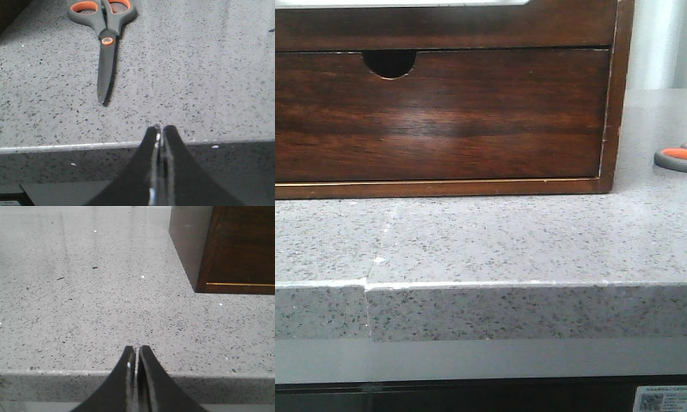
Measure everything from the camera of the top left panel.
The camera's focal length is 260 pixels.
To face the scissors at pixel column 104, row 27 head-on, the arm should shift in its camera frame up.
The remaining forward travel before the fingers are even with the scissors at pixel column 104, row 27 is 173mm.
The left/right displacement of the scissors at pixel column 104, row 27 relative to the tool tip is 58mm to the left.
